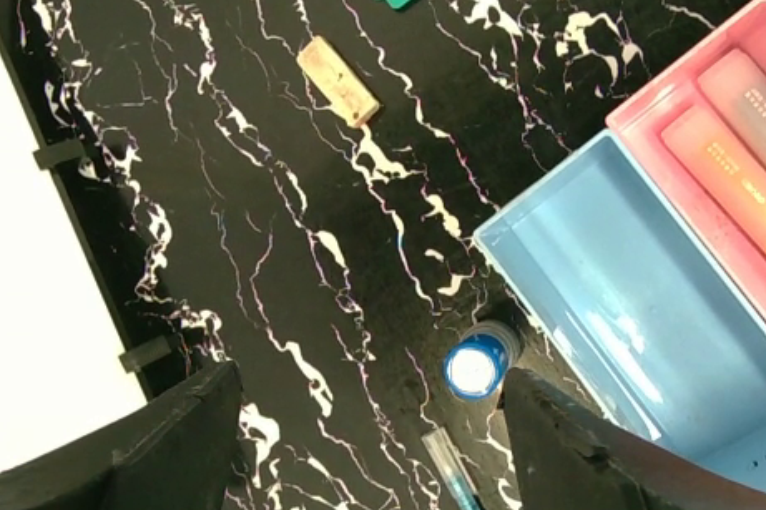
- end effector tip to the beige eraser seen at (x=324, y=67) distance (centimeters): 27.0
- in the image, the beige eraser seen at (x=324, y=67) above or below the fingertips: above
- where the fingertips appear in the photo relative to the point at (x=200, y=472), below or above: above
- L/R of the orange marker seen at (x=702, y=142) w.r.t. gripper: right
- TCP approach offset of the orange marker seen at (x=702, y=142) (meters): 0.171
